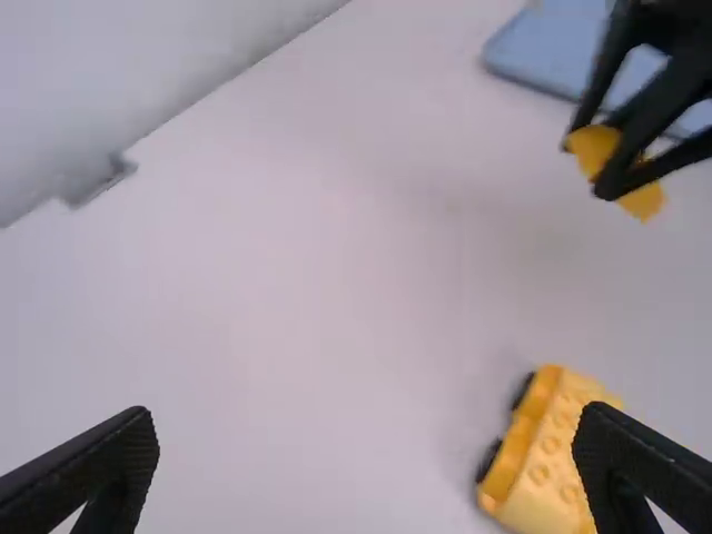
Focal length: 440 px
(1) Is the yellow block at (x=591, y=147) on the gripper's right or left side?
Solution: Right
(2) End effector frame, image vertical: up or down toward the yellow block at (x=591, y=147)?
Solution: Up
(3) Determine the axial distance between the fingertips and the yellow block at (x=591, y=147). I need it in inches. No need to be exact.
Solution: 6 inches
